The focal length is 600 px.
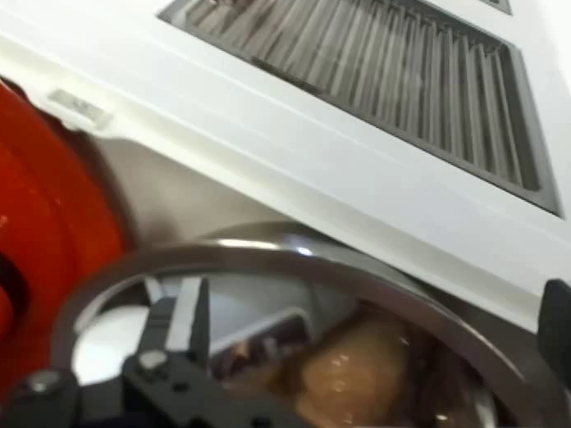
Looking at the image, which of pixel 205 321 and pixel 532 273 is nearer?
pixel 205 321

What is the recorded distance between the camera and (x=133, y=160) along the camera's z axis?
273 mm

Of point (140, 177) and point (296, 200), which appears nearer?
point (296, 200)

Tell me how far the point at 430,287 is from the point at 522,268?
1.36 inches

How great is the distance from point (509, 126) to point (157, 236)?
197 mm

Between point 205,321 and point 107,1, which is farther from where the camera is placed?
point 107,1

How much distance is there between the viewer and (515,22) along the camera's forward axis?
48.0 cm

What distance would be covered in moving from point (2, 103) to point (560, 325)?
231mm

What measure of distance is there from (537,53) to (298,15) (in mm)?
206

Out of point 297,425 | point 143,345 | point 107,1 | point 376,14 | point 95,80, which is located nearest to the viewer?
point 297,425

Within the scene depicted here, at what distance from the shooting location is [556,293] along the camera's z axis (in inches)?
6.14

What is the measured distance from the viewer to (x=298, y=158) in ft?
0.740

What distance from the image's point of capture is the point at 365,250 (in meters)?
0.221

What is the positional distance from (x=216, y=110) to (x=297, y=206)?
1.87 inches

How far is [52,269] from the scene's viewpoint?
0.321 metres

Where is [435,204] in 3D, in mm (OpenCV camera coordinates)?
(58, -4, 237)

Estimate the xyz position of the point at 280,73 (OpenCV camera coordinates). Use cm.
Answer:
(-0.3, -6.2, 26.8)

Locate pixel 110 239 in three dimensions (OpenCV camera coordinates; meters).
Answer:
(-0.087, 0.012, 0.294)

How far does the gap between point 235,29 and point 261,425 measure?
0.749 feet

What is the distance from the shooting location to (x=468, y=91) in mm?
351

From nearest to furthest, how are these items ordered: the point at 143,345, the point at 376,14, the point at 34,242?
the point at 143,345 < the point at 34,242 < the point at 376,14

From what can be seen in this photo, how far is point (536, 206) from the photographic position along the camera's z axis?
27.2cm

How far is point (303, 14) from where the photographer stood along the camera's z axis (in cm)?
33.4
